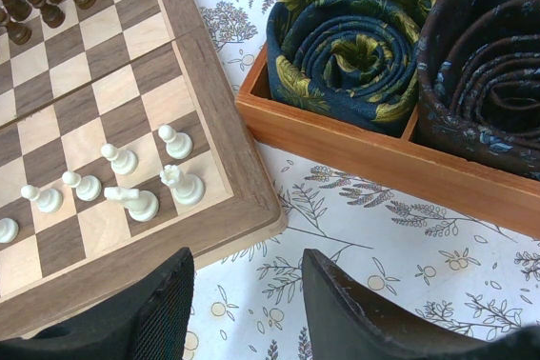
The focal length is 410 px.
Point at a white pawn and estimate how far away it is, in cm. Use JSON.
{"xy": [177, 139], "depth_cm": 23.8}
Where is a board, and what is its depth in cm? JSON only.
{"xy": [82, 250], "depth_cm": 24.2}
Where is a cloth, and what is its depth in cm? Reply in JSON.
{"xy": [346, 18], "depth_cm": 22.3}
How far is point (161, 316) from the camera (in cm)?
9.6
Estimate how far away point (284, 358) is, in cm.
21.8
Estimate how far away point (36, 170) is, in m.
0.270
